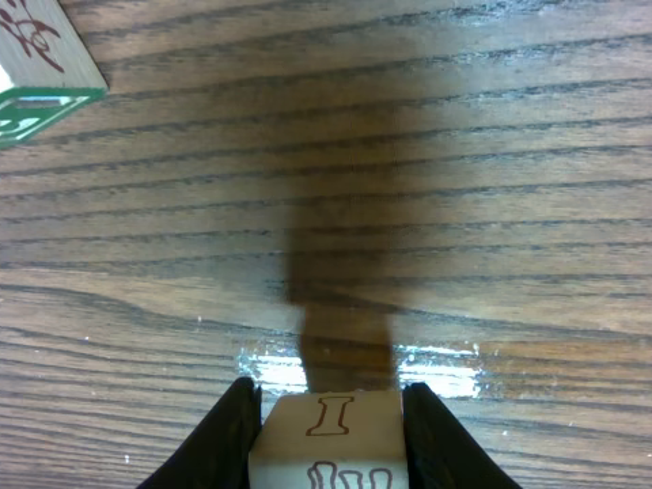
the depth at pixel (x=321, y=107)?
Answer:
Somewhere near 10.1 centimeters.
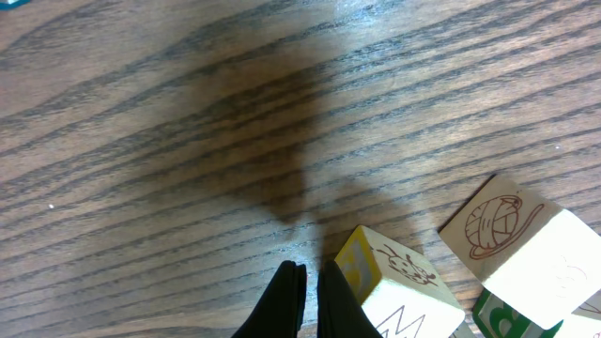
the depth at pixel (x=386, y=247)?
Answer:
Somewhere near 10.3 centimeters.
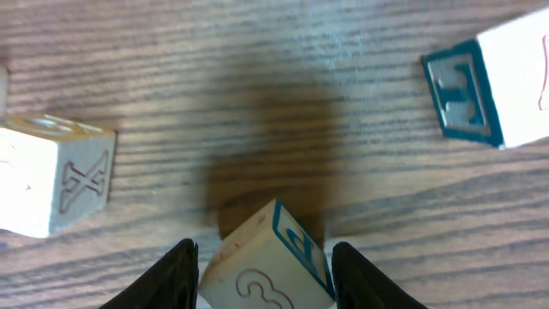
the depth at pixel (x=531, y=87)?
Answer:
Somewhere near 6.6 centimeters.
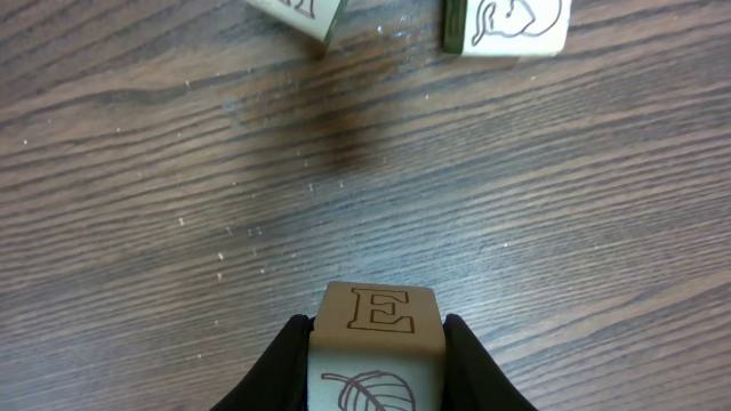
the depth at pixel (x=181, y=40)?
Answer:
Somewhere near 13.3 centimeters.
